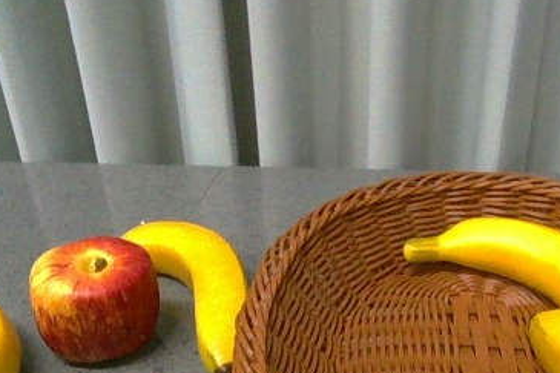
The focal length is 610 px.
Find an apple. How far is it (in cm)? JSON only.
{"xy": [92, 284], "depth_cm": 33.7}
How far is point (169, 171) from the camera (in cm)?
63.0
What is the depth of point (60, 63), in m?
0.629
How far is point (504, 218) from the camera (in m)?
0.417
